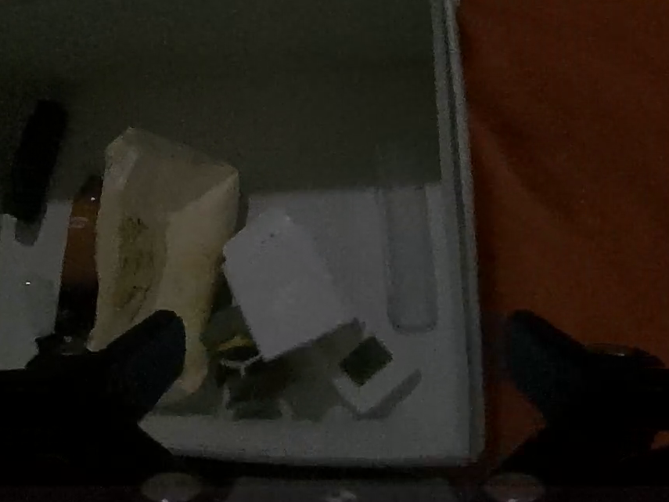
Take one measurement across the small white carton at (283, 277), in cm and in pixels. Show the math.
Actual span ≈ 5.6 cm
Endpoints: (235, 302), (322, 258)
Span in the image = √((322 − 235)² + (302 − 258)²) = 97 px
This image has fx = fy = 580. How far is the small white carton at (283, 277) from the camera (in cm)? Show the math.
Depth = focal length × actual span ÷ span in the image = 580 × 5.6 ÷ 97 = 33.5 cm
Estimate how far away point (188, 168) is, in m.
0.346
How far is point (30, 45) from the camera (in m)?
0.340
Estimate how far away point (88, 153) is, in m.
0.396
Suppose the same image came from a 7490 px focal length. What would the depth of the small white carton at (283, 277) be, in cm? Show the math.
Depth = focal length × actual span ÷ span in the image = 7490 × 5.6 ÷ 97 = 432.4 cm
